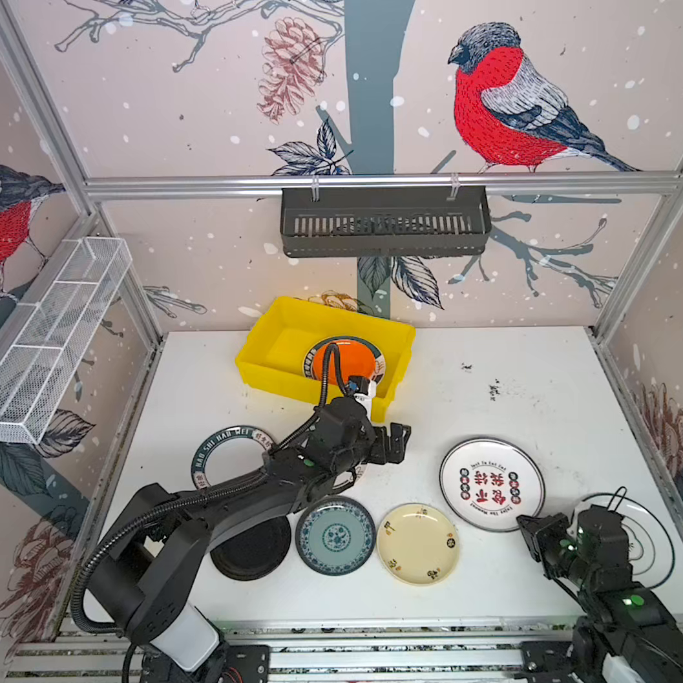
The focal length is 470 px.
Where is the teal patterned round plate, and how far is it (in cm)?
(336, 534), 89.0 cm
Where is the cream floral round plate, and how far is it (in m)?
(418, 542), 0.888 m
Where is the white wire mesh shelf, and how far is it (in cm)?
(53, 331), 82.3 cm
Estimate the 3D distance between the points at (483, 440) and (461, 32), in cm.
74.9
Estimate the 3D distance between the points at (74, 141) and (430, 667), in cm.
114.2
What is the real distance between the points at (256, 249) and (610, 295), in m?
0.907
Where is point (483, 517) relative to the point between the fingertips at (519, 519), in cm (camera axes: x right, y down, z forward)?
-6.8, -0.2, 0.0
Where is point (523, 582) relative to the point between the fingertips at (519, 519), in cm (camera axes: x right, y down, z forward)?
-0.7, 10.2, -3.5
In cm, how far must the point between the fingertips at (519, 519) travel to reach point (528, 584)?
11.1
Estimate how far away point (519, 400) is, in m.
1.116
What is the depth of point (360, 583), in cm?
83.7
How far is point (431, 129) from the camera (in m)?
0.918
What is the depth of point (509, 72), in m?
0.848
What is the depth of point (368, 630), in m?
0.806
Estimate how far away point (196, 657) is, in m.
0.615
